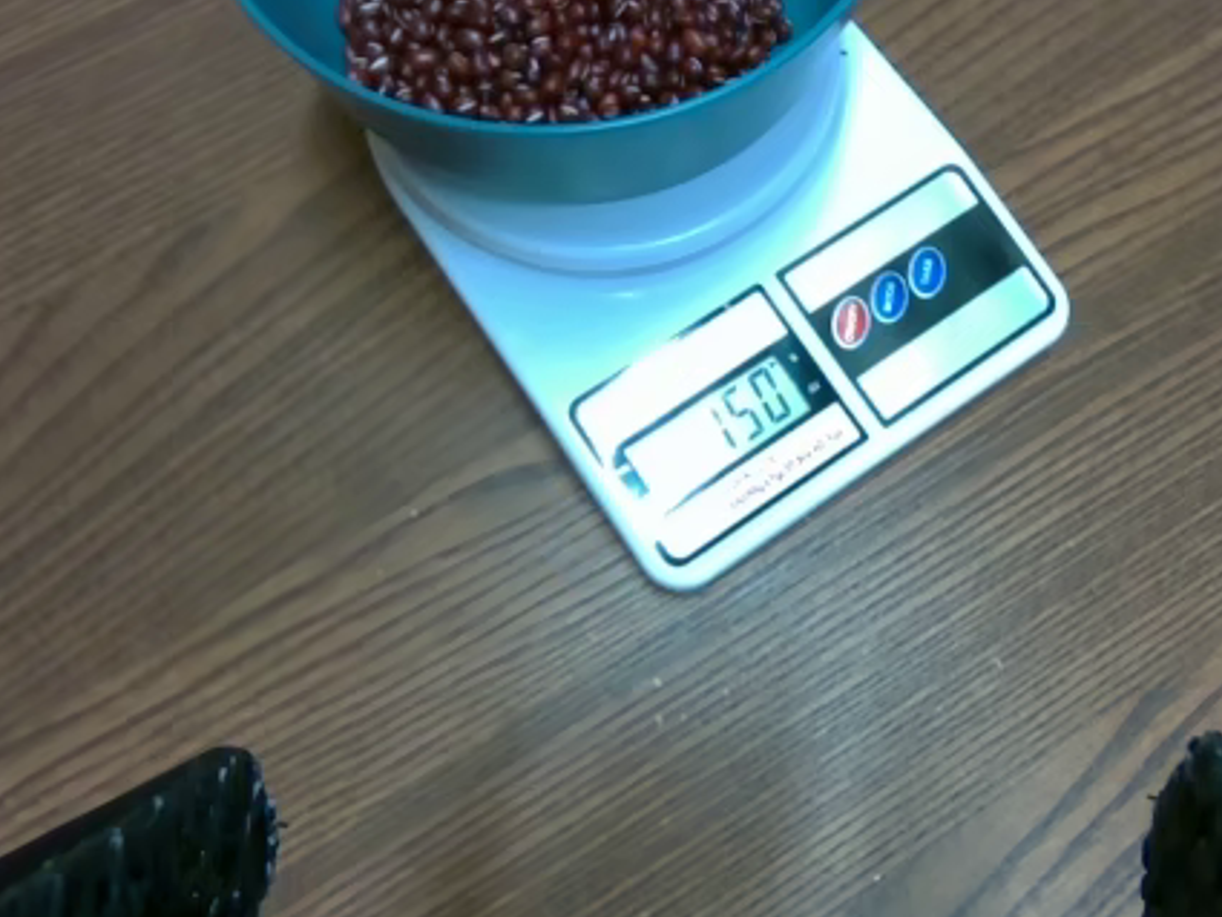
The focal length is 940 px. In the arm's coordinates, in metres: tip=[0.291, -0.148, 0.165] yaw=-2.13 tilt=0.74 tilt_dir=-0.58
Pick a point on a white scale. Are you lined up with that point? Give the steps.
White scale: at (746, 323)
Where the gripper would land, going straight down: (711, 765)
Gap right in the image ≈ 0.008 m
Gap up in the image ≈ 0.123 m
Image right, in the arm's axes = (cos(yaw), sin(yaw)) = (cos(-2.13), sin(-2.13)) = (-0.531, -0.848)
Image up, in the arm's axes = (-sin(yaw), cos(yaw)) = (0.848, -0.531)
Move = gap right * image right + gap up * image up = 0.008 * (-0.531, -0.848) + 0.123 * (0.848, -0.531) = (0.100, -0.072) m
Goal = tip + move = (0.291, -0.148) + (0.100, -0.072) = (0.391, -0.220) m
Length of the move = sqrt(0.100^2 + (-0.072)^2) = 0.123 m
Lined up (within 0.02 m)? 0.123 >= 0.02, so no
